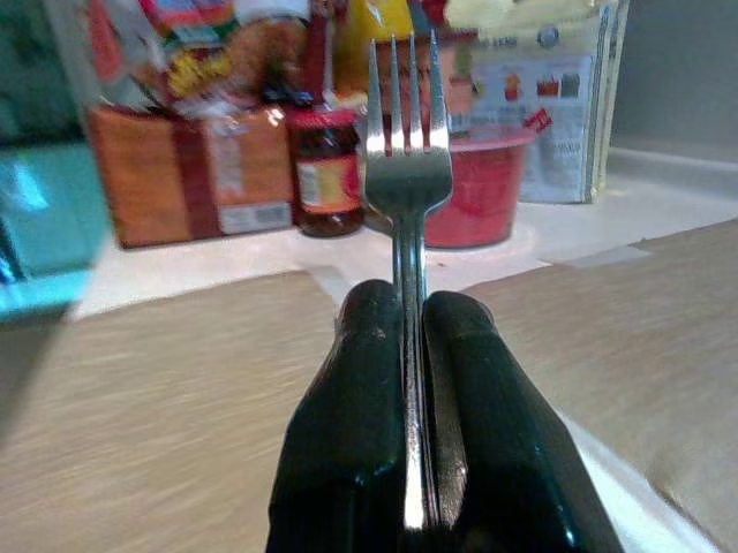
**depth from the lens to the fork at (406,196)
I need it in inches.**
4.8

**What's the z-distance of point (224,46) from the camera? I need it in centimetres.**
38.3

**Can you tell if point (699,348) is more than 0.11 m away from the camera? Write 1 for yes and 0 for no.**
1

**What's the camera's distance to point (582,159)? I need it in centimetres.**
44.5

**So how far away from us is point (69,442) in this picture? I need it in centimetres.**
18.9

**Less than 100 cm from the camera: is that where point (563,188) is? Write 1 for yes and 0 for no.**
1

